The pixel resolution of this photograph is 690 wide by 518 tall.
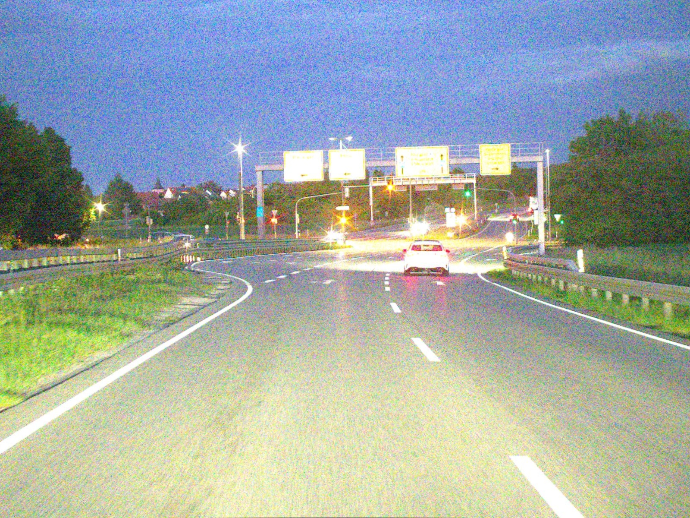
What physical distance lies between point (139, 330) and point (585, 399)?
1100cm

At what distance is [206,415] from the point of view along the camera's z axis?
40.1ft

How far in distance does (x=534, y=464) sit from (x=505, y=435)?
139cm

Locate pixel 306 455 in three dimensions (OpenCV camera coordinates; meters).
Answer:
(-0.27, 1.35, 10.26)

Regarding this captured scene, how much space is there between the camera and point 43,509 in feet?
27.1

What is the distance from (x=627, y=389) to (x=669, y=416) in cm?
212

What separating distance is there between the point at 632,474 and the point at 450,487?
133 centimetres

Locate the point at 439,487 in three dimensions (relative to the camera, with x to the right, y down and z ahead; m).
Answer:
(0.57, 1.35, 8.84)

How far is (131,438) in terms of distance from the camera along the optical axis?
10.9 metres

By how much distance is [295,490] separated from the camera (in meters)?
8.70

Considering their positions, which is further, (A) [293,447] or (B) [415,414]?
(B) [415,414]

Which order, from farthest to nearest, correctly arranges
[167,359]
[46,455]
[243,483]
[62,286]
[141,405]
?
1. [62,286]
2. [167,359]
3. [141,405]
4. [46,455]
5. [243,483]

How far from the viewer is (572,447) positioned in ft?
34.3

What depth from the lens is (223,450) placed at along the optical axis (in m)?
10.3

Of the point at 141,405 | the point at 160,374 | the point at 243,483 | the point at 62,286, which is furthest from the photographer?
the point at 62,286

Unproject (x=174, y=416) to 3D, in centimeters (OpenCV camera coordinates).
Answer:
(-142, 130, 1226)

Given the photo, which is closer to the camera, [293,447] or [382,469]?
[382,469]

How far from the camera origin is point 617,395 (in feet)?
45.7

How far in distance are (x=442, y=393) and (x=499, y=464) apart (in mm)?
4246

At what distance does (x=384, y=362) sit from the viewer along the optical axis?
17423 mm

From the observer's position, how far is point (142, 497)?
336 inches

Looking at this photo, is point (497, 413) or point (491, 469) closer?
point (491, 469)

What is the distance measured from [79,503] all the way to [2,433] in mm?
2953
